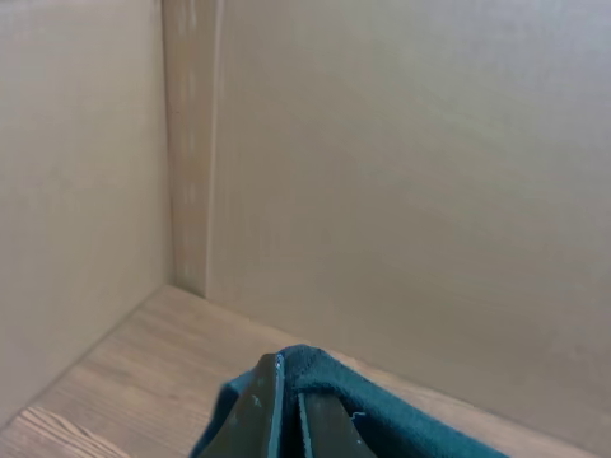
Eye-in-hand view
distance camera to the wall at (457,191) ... 66.4 cm
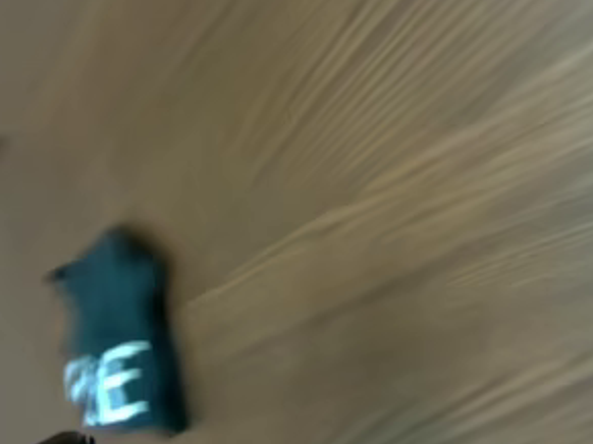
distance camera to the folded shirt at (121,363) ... 79.5 cm
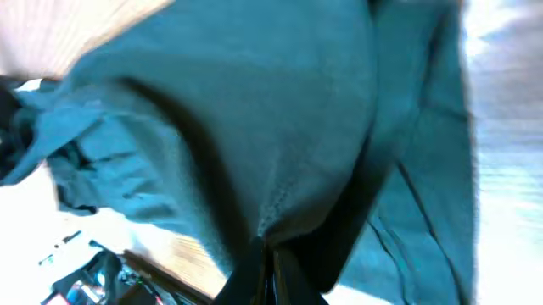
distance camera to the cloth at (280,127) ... 17.2 cm
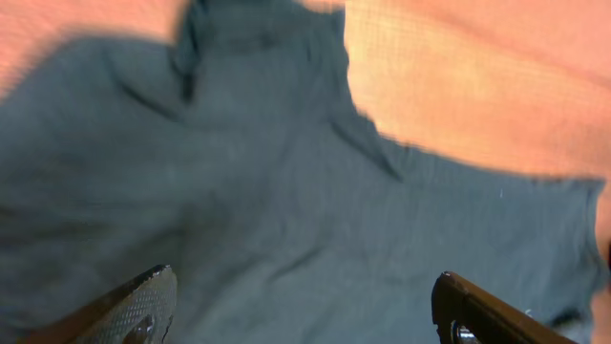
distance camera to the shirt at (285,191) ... 28.3 cm
